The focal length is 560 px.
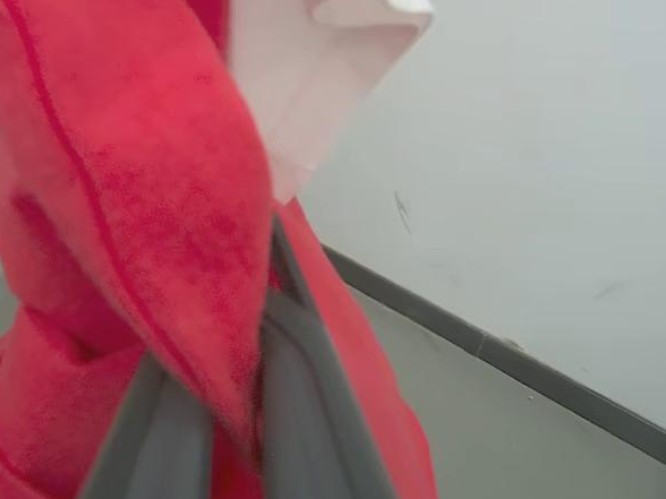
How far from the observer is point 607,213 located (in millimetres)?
685

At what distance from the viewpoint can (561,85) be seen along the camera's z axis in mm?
663

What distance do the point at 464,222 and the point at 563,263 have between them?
0.410 feet

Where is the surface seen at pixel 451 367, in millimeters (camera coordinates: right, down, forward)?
(169, 168, 864)

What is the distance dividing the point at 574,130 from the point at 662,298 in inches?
8.12

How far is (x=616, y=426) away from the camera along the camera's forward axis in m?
0.78

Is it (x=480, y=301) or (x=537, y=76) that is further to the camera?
(x=480, y=301)

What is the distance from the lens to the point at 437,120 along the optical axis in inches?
29.96

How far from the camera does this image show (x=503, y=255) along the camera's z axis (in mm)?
775

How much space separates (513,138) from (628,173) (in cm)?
12.3

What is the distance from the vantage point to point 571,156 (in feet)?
2.25

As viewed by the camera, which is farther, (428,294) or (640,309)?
(428,294)

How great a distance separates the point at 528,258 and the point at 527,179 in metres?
0.10

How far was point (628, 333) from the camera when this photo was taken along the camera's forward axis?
0.72 meters

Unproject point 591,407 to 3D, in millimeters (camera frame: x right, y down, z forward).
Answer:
(325, 201, 787)

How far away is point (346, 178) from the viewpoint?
87.7cm

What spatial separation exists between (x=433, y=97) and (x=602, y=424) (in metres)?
0.47

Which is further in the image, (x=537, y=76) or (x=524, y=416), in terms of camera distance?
(x=524, y=416)

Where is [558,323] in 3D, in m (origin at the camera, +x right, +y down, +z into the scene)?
(0.277, 0.090, 0.766)

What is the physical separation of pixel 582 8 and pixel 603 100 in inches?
3.79

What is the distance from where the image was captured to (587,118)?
661 millimetres
